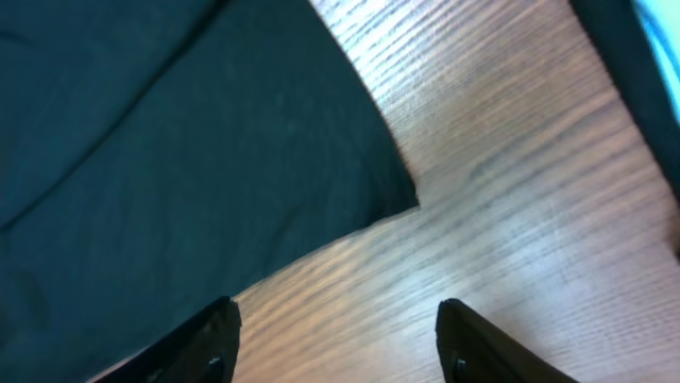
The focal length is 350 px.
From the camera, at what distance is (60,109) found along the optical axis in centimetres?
22.5

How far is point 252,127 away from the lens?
20.1 cm

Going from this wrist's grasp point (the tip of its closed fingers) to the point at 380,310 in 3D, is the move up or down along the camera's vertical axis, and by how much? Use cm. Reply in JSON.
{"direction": "down", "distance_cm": 4.3}

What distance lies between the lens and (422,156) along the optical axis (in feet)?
0.611

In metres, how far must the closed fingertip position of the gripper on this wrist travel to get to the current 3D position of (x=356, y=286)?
0.130

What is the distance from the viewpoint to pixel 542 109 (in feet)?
0.545

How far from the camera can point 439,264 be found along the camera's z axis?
0.204 meters

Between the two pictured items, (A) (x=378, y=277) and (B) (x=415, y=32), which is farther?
(A) (x=378, y=277)

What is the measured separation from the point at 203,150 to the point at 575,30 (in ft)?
0.671

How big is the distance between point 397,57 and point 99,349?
33.7cm

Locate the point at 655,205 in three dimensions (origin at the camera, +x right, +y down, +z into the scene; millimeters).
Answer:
(157, 8, 169)

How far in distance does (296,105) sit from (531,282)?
0.166 metres

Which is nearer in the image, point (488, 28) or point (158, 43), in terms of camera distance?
point (488, 28)

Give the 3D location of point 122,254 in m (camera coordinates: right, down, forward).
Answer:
(-0.160, 0.048, 0.254)

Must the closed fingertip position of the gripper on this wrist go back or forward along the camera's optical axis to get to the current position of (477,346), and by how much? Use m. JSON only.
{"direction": "back", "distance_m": 0.025}

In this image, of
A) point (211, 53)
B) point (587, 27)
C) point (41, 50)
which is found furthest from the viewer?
point (41, 50)

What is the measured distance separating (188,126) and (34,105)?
0.115 meters

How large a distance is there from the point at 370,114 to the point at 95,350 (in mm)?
314

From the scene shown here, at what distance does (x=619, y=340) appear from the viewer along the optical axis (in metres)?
0.195

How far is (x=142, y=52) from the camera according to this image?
201 millimetres

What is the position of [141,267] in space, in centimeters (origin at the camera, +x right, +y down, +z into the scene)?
(-14.5, 5.8, 25.4)

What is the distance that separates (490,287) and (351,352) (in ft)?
0.345

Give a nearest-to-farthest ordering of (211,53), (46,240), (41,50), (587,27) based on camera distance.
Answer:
(587,27) < (211,53) < (41,50) < (46,240)

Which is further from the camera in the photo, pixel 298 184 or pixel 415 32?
pixel 298 184

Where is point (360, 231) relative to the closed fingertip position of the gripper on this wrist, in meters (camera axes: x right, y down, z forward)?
(0.014, -0.010, 0.114)

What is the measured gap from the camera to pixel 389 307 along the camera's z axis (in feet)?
0.726

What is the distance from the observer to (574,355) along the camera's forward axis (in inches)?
8.03
